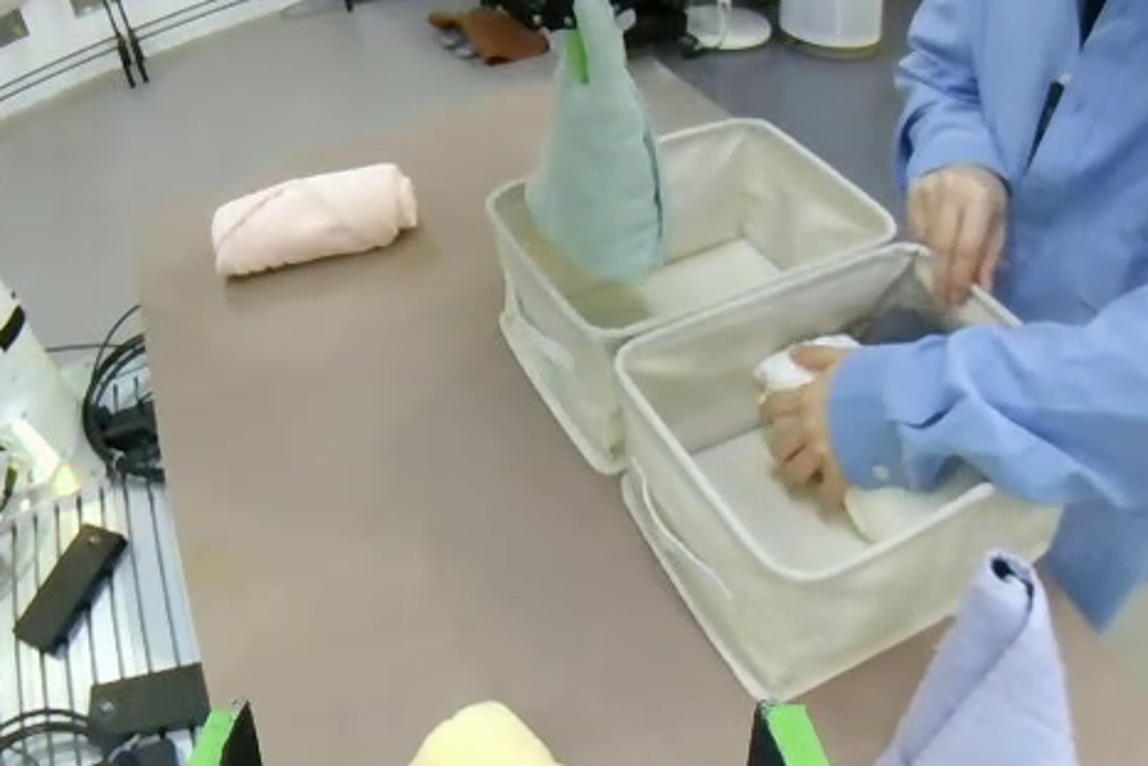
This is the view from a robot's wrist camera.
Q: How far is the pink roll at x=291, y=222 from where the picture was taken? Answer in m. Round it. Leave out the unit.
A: 0.89
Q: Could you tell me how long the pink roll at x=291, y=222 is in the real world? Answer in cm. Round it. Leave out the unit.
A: 22
